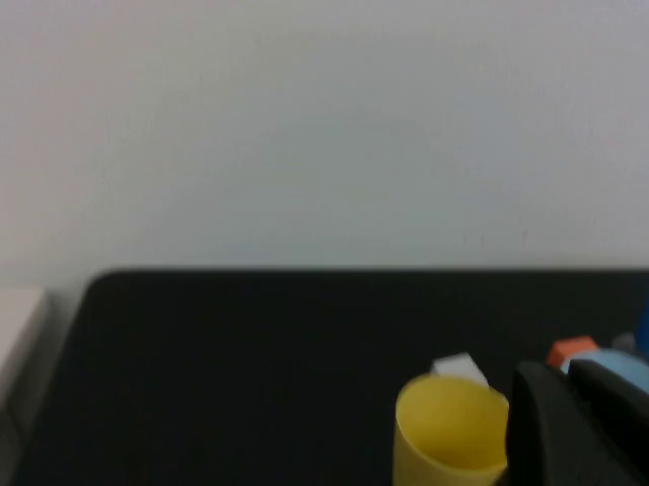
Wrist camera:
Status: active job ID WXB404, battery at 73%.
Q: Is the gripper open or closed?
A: Can't tell from this view.
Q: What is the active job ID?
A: The active job ID is WXB404.
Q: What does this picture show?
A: A yellow cup stands on a black surface in front of a plain pale wall, with small white, orange and blue objects near it and a dark shape at the lower right edge.
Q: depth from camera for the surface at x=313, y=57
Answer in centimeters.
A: 52.9 cm
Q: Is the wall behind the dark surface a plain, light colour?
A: Yes, the wall is plain and light-coloured.
